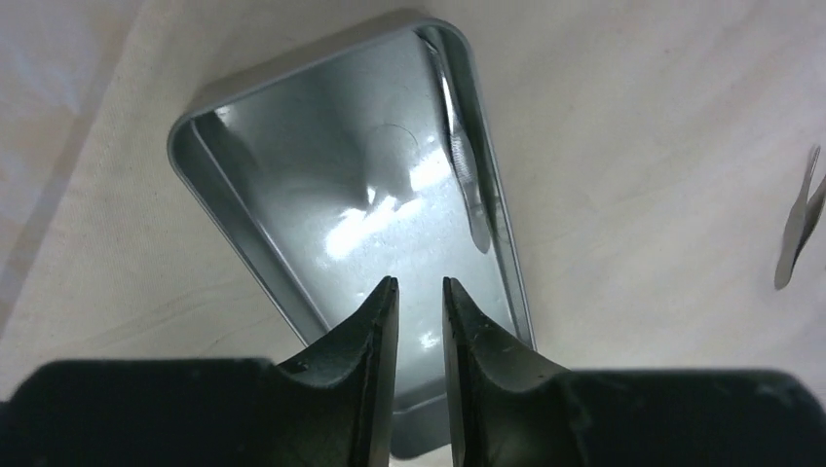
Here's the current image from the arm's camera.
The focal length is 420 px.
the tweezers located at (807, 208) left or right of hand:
right
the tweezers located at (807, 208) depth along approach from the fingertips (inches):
3.0
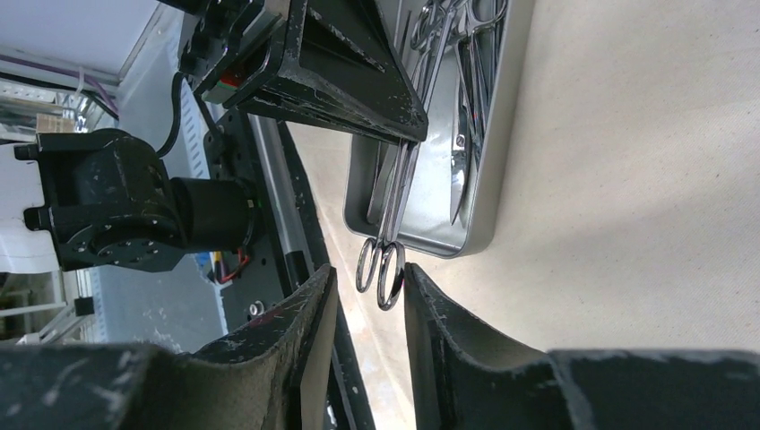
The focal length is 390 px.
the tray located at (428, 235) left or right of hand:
right
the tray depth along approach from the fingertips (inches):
2.5
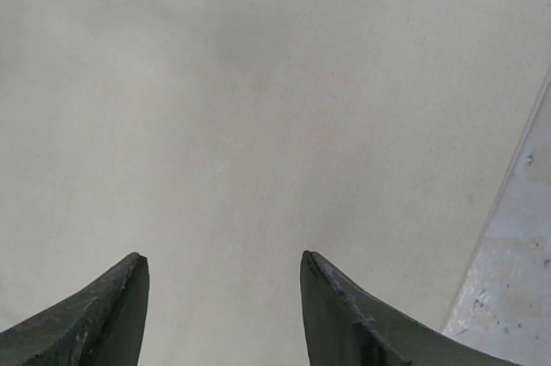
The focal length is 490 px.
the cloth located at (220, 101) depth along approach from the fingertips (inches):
6.1
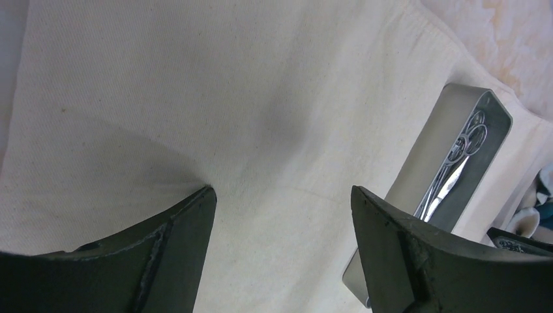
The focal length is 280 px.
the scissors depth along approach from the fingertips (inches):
3.2
